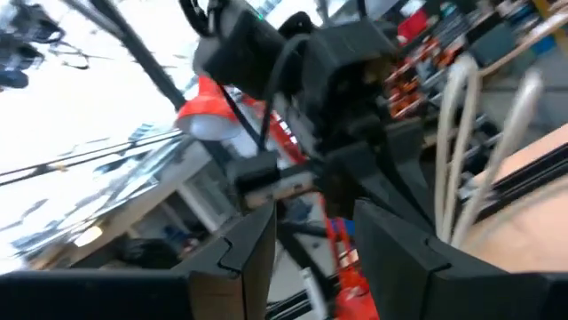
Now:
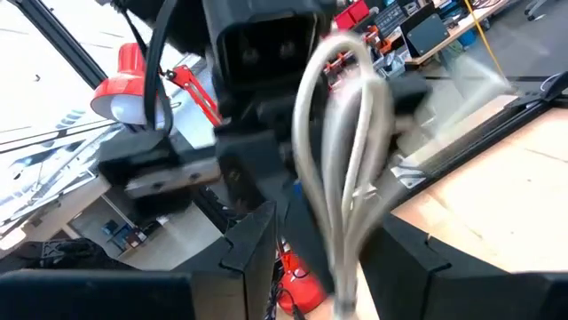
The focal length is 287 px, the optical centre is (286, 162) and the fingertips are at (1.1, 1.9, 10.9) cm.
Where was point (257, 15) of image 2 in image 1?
[356, 56]
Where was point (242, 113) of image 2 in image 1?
[332, 132]
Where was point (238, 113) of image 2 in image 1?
[327, 132]
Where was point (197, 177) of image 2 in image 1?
[300, 187]
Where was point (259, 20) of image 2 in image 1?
[357, 59]
